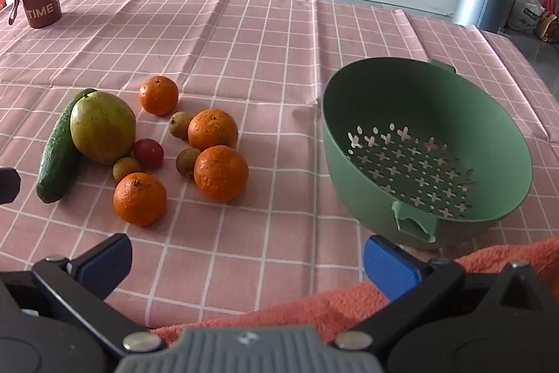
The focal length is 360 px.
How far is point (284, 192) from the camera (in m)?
0.316
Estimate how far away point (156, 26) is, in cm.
54.1
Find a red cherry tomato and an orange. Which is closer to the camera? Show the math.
Red cherry tomato: at (149, 152), depth: about 32.1 cm
Orange: at (221, 172), depth: about 28.6 cm
Compare the depths: 28.6 < 32.1
Closer: orange
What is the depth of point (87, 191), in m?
0.311
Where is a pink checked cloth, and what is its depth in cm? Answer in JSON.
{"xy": [255, 57], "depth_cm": 47.4}
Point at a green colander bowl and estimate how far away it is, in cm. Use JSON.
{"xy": [429, 161], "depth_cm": 34.4}
